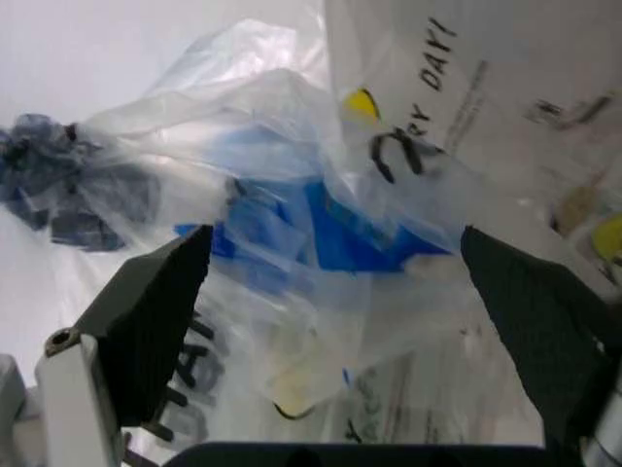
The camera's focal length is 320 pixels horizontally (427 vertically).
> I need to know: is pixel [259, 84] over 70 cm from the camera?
No.
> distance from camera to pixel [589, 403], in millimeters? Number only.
74
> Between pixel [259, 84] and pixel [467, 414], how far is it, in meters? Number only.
0.273
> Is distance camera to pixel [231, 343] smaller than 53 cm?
Yes.
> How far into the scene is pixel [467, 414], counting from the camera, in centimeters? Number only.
26.4
